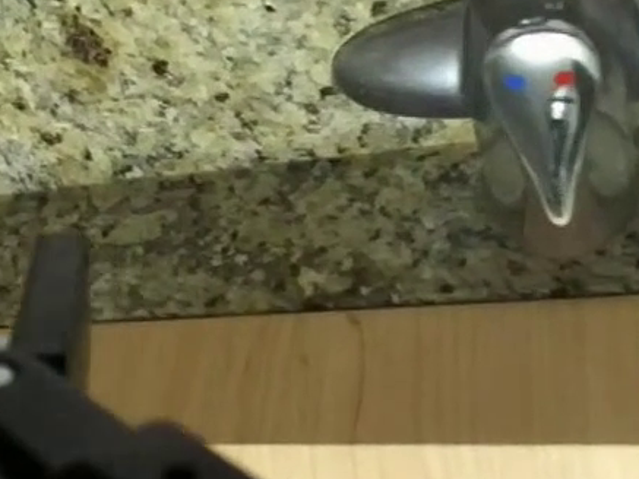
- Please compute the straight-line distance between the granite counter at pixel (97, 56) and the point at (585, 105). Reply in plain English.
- Straight-line distance, the granite counter at pixel (97, 56) to the point at (585, 105): 0.21 metres.
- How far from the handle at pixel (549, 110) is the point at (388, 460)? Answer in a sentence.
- As the crow flies, the point at (388, 460) to the handle at pixel (549, 110) is 0.12 metres.
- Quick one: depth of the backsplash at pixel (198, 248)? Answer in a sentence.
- Seen from the camera, the backsplash at pixel (198, 248) lies at a depth of 0.44 metres.
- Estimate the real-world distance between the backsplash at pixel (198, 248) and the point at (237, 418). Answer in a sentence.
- From the backsplash at pixel (198, 248) to the point at (237, 418) it is 0.09 metres.
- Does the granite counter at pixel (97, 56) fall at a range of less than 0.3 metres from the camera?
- no
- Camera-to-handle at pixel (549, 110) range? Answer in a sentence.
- From where the picture was taken, the handle at pixel (549, 110) is about 0.30 metres away.
